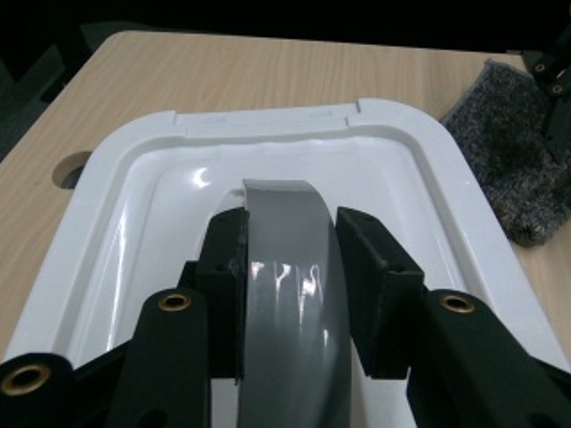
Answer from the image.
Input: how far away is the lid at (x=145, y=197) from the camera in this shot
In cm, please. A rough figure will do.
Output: 16 centimeters
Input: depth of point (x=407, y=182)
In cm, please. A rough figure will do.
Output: 17 centimeters
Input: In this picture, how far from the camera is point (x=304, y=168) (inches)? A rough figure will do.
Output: 7 inches
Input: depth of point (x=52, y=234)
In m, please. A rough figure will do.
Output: 0.31 meters
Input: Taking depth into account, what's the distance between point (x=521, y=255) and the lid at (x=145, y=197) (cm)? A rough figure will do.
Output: 27 centimeters
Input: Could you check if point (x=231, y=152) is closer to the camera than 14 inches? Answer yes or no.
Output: yes
